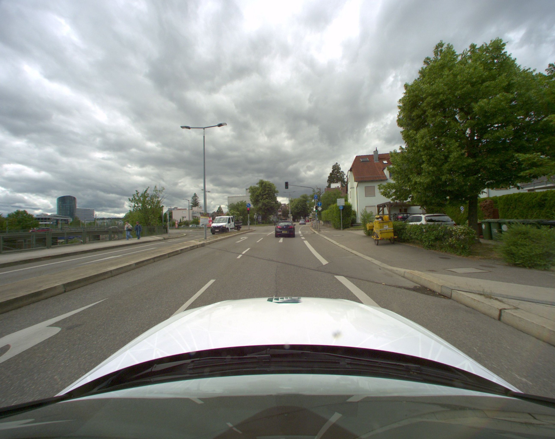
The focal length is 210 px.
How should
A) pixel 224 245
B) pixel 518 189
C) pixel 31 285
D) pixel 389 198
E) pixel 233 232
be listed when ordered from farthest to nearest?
1. pixel 233 232
2. pixel 224 245
3. pixel 389 198
4. pixel 518 189
5. pixel 31 285

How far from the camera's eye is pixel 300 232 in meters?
24.4

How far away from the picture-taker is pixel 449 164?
6805 mm

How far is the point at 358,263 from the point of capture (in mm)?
7234

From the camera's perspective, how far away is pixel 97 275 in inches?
210

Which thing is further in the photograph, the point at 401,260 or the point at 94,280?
the point at 401,260

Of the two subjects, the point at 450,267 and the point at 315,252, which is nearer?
the point at 450,267

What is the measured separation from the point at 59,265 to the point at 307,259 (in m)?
10.3

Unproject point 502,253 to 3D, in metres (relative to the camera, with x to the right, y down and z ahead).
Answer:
(5.93, 0.93, 5.57)

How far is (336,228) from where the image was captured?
26413 millimetres

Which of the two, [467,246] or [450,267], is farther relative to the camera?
[467,246]

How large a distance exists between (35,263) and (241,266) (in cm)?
1019

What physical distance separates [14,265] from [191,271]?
29.9ft

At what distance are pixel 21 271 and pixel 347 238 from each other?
15888 millimetres

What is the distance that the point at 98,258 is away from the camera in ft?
32.0

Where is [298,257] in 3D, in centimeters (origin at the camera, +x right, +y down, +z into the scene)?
(69, 156, 829)

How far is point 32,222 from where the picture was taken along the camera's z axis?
65.6 m

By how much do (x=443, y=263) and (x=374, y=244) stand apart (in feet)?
15.0

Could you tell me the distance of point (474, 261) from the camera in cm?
631

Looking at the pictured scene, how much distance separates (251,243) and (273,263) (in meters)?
6.55

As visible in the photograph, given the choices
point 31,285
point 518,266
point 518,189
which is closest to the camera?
point 31,285

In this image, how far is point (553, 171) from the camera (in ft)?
16.8

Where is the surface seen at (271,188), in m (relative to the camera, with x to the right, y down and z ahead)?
(-3.17, -9.80, 68.43)
